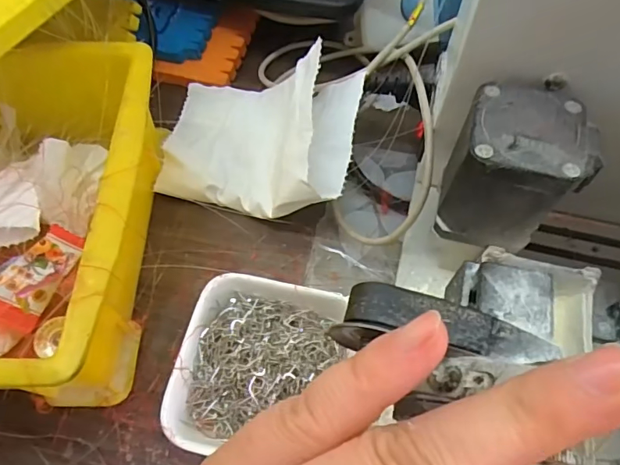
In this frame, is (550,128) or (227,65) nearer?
(550,128)

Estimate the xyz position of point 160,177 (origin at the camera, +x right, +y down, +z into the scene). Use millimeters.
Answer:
(-91, -34, 287)

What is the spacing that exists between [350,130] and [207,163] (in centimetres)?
9.2

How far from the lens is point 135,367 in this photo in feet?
0.783

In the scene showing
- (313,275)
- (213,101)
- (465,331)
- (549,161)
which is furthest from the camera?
(213,101)

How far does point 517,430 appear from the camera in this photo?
0.284ft

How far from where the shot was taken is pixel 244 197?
0.280 meters

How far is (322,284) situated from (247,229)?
57 mm

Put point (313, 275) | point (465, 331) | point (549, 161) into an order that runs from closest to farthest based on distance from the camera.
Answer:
1. point (465, 331)
2. point (549, 161)
3. point (313, 275)

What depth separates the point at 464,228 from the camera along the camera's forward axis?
0.691 ft

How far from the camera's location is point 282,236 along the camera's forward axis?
280 millimetres

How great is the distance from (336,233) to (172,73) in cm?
16.7

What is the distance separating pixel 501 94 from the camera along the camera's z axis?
0.186 meters

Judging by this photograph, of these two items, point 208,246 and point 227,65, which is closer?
point 208,246

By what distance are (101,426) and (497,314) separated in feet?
0.646

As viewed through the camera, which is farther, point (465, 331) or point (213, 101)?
point (213, 101)

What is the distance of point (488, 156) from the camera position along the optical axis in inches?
6.79

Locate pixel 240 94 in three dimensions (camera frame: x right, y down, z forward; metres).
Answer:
(-0.047, -0.094, 0.319)

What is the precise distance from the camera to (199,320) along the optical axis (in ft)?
0.743

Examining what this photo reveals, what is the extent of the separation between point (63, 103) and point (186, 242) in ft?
0.364

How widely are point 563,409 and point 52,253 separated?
233 millimetres

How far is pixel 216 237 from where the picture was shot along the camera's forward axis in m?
0.282

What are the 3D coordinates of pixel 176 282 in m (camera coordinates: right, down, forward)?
(-0.076, 0.028, 0.266)
